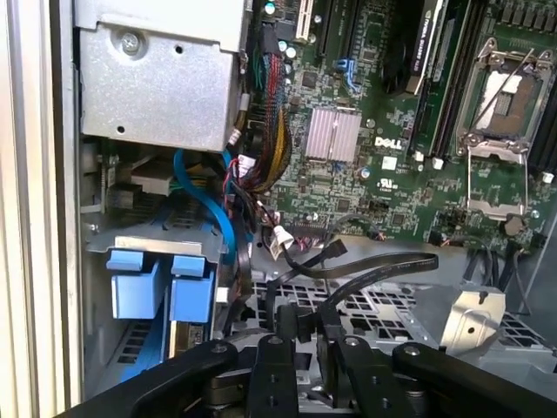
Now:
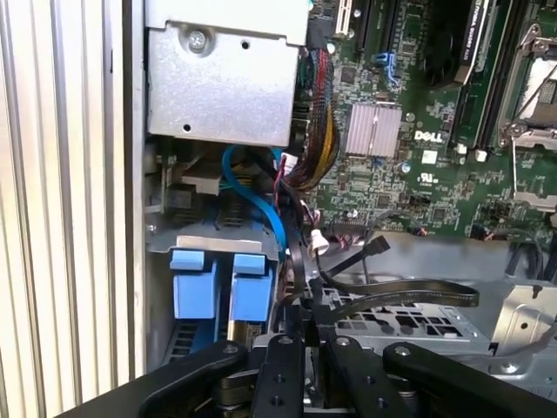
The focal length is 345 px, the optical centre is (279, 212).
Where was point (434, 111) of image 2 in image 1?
[394, 118]
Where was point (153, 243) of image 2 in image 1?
[93, 242]
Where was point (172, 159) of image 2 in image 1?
[114, 159]
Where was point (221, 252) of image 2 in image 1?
[161, 254]
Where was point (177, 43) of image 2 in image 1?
[110, 45]
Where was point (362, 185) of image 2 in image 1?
[323, 189]
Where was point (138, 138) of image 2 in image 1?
[69, 137]
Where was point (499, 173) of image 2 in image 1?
[456, 181]
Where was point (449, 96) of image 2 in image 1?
[408, 104]
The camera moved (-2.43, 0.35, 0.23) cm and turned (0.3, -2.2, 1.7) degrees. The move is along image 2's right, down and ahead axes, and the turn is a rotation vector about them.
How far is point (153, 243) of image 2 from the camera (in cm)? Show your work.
Same point in image 1: (93, 242)
Lens distortion: small
Without the rotation = (93, 242) rotated by (-0.3, 2.2, -1.7) degrees = (111, 248)
Shift in x = 111 - 153 = -42 px
Pixels from centre = 111 - 279 = -168 px
Depth = (focal length * move right - pixels from centre * move ahead) / shift = (345 * (-2.43) - (-168) * 0.23) / (-42) = (-838.35 - (-38.64)) / (-42) = -799.71 / (-42) = 19.0 cm
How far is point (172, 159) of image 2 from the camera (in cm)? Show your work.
Same point in image 1: (114, 159)
Lens distortion: small
Without the rotation = (114, 159) rotated by (-0.3, 2.2, -1.7) degrees = (129, 166)
Shift in x = 129 - 172 = -43 px
Pixels from centre = 129 - 279 = -150 px
Depth = (focal length * move right - pixels from centre * move ahead) / shift = (345 * (-2.43) - (-150) * 0.23) / (-43) = (-838.35 - (-34.5)) / (-43) = -803.85 / (-43) = 18.7 cm
